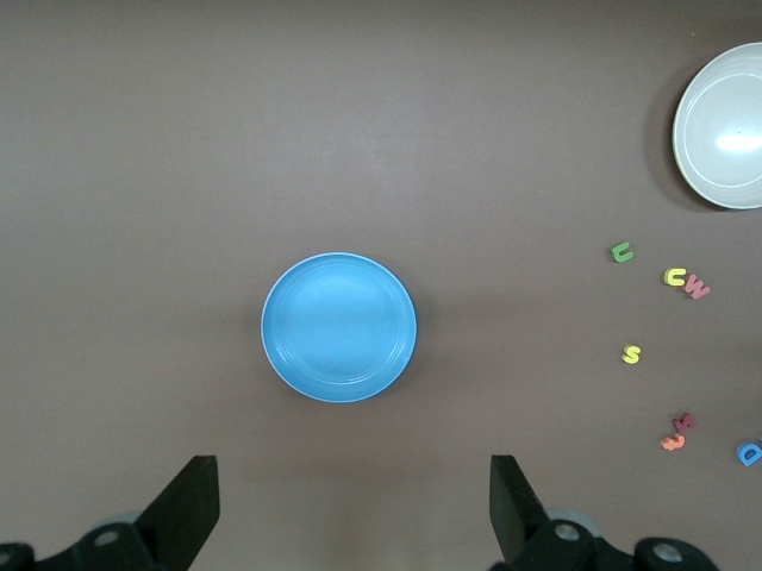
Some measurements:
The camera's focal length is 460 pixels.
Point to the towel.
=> no towel visible
